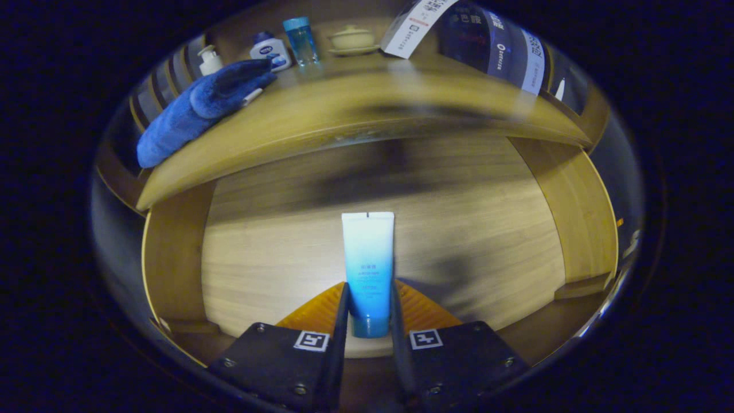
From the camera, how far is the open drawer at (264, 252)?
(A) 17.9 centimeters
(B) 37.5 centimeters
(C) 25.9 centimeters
A
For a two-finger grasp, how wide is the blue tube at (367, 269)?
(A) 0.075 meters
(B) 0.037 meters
B
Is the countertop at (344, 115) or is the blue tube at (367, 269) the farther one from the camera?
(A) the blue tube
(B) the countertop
A
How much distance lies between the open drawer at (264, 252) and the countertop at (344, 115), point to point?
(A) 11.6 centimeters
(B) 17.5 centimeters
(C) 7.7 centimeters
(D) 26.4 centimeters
B
